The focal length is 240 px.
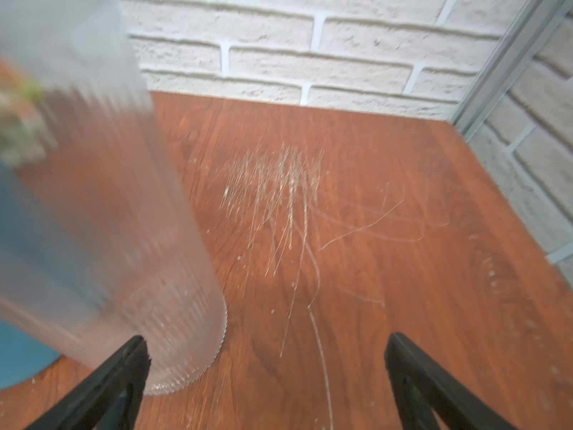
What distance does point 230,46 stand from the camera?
37.3 centimetres

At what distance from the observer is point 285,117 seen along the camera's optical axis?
1.259 ft

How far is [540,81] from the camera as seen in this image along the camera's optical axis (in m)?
0.355

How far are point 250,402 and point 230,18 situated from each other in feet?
1.437

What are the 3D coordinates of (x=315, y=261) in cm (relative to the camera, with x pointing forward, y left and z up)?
(23.8, -2.7, -4.2)

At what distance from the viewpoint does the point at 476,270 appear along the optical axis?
259 millimetres

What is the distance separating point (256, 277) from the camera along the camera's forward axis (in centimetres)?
22.0

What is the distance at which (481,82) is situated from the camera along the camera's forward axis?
0.407 metres

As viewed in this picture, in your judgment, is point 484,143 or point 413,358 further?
point 484,143

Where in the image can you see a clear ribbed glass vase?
(104, 223)

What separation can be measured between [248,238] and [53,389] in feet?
0.569

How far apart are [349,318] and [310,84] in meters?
0.360

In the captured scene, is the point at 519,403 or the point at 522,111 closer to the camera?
the point at 519,403

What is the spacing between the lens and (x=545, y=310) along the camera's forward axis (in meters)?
0.244

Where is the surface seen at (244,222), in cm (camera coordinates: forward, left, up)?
(25.4, 4.7, -0.7)

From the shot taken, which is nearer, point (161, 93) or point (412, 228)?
point (412, 228)

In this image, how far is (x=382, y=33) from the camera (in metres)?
0.369

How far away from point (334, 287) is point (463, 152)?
1.014 feet
